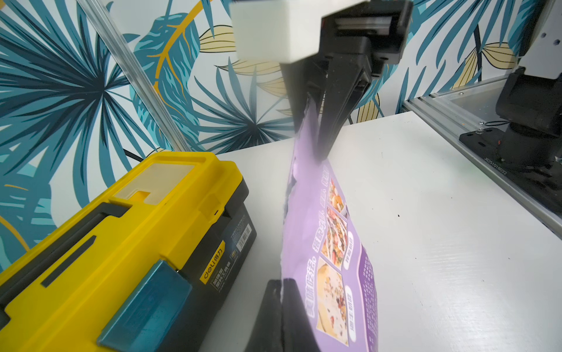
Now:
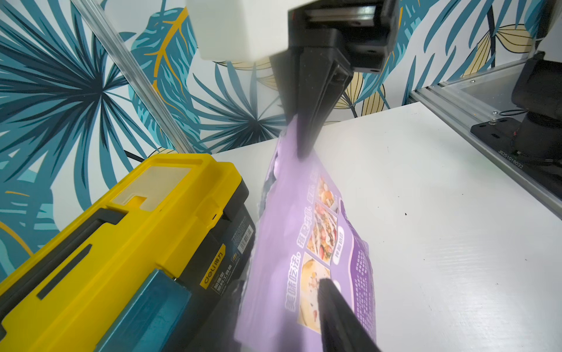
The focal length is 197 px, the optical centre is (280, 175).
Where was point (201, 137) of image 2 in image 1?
[200, 139]
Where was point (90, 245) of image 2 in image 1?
[94, 236]
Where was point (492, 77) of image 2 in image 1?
[478, 90]
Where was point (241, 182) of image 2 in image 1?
[242, 181]
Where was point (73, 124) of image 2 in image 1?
[74, 121]
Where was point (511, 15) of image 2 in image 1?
[495, 34]
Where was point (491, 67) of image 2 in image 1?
[478, 81]
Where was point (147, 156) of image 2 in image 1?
[146, 155]
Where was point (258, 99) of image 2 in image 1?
[257, 103]
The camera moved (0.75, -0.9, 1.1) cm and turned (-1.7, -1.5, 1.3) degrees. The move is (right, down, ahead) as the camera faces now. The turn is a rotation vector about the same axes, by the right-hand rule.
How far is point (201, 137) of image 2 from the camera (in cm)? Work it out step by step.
Same point in image 1: (200, 139)
Lens distortion: small
With the camera's turn undone = (200, 139) rotated by (1.7, 1.5, -1.3) degrees = (205, 135)
Parallax in x = 205 - 201 = 4 px, too small to triangulate
Depth by eye ≈ 67.9 cm
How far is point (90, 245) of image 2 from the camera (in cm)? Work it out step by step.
Same point in image 1: (94, 236)
Lens distortion: small
With the camera's turn undone = (94, 236) rotated by (1.7, 1.5, -1.3) degrees = (106, 232)
Parallax in x = 106 - 90 = 16 px
Pixels from centre = 106 - 280 = -174 px
Depth = (focal length × move right - pixels from centre × move ahead) / parallax = (197 × 0.75 - (-174) × 1.1) / 16 = (147.75 - (-191.4)) / 16 = 339.15 / 16 = 21.2 cm
